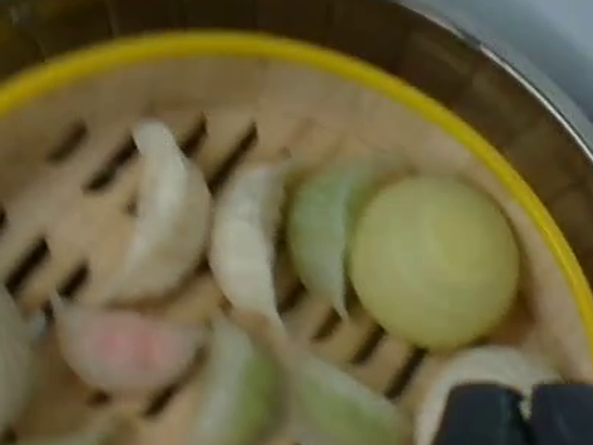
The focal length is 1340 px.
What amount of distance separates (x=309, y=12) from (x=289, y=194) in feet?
0.197

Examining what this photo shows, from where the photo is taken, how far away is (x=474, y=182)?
416mm

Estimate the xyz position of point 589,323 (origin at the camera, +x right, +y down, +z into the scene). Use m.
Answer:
(0.087, 0.031, 0.397)

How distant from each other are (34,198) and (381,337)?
0.113m

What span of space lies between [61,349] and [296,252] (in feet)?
0.240

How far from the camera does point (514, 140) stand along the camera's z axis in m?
0.425

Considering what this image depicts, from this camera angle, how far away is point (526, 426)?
0.105 metres

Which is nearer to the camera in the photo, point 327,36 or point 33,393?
point 33,393

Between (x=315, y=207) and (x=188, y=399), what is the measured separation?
0.224ft

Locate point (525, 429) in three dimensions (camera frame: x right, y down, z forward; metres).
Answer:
(0.018, 0.016, 0.105)

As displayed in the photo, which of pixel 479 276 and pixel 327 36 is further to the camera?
pixel 327 36

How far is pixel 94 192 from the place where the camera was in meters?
0.424

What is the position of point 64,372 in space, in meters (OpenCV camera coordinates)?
(-0.066, 0.043, 0.405)

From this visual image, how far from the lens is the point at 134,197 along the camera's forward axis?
1.391 feet

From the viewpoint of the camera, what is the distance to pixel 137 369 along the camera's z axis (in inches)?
15.48

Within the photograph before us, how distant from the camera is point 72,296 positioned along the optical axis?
0.413 m

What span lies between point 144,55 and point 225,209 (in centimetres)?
5.3

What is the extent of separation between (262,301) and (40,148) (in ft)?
0.271

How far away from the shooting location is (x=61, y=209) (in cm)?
41.9

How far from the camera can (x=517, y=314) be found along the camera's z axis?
41.5 centimetres
